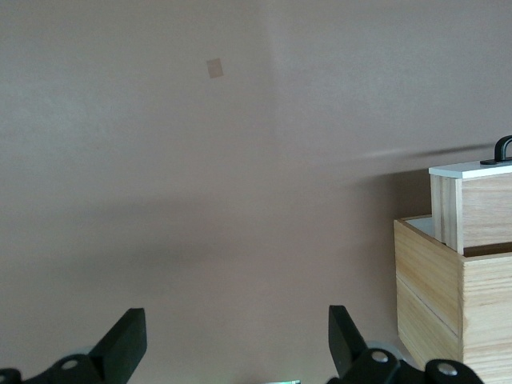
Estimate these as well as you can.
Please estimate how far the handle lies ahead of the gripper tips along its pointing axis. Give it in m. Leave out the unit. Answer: 0.253
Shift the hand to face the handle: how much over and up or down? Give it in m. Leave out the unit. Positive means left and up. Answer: (-0.330, 0.103)
